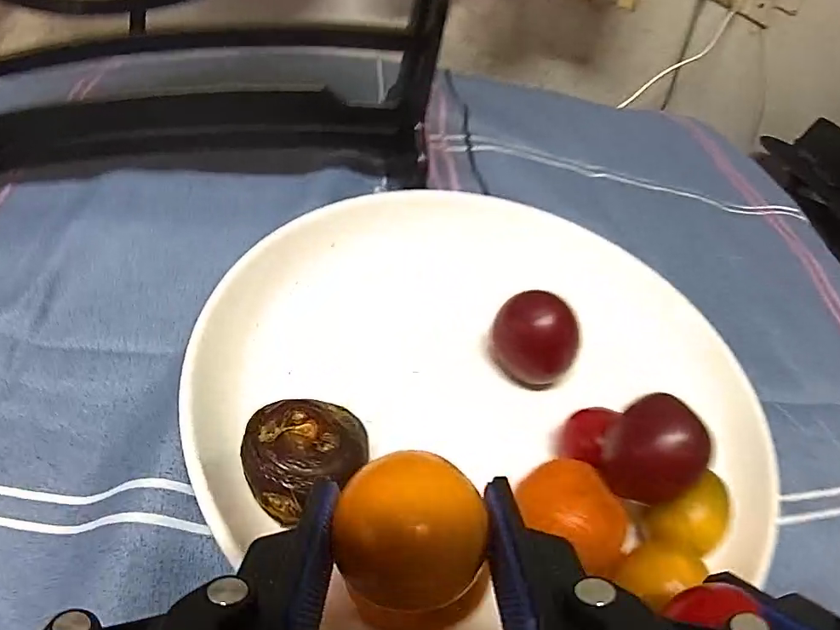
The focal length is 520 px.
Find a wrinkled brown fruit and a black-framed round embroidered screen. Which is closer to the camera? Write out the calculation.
Wrinkled brown fruit: at (304, 456), depth ~ 16.3 cm
Black-framed round embroidered screen: at (161, 134), depth ~ 27.8 cm
Depths: 16.3 < 27.8
Closer: wrinkled brown fruit
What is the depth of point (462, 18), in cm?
82.8
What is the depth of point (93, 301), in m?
0.23
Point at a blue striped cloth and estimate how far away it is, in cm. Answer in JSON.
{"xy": [17, 350], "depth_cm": 20.2}
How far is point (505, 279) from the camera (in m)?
0.27
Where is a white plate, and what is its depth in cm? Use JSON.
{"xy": [383, 282], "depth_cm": 25.5}
